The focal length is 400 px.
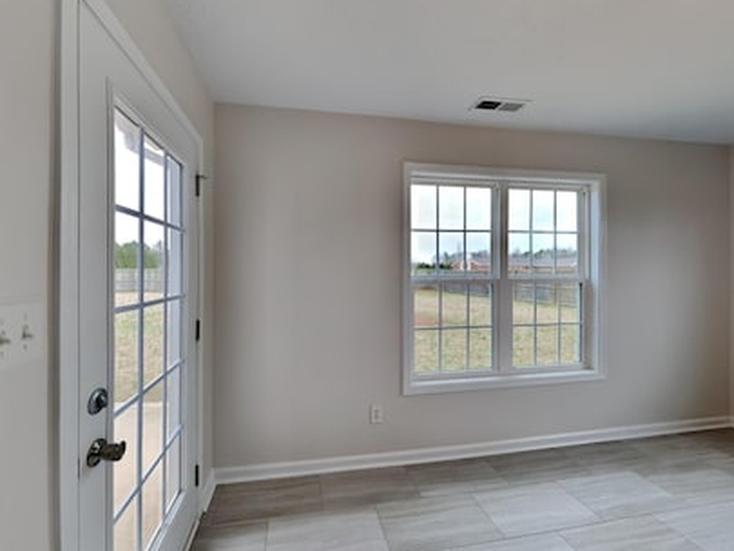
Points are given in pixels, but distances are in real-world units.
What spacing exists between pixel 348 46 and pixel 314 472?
2.45 m

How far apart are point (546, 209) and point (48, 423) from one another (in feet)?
10.8

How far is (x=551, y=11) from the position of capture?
68.7 inches

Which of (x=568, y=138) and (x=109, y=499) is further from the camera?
(x=568, y=138)

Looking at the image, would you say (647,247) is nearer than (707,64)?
No

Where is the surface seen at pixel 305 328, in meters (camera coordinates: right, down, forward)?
(-0.42, 0.35, 2.59)

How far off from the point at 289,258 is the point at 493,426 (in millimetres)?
1898

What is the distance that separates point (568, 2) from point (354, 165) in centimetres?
138

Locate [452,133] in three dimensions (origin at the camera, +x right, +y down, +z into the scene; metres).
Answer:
(0.57, -0.99, 2.94)

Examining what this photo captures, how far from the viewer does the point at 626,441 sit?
3214mm

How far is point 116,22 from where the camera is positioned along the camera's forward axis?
1.10 m

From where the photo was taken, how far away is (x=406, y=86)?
234 centimetres

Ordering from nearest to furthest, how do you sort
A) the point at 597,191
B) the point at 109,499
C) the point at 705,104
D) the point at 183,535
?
1. the point at 109,499
2. the point at 183,535
3. the point at 705,104
4. the point at 597,191

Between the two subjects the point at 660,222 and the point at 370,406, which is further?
the point at 660,222

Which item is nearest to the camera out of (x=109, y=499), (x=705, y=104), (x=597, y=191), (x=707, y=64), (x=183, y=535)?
(x=109, y=499)

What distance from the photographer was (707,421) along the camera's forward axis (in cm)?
352

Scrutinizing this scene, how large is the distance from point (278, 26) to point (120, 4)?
0.73 metres

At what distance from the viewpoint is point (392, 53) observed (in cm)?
200

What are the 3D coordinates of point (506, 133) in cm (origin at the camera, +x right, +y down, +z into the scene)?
(98, -102, 307)

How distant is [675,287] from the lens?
3.44 metres

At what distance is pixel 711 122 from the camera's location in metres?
3.06

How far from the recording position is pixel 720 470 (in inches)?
111

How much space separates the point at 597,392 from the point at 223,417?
2.75 meters
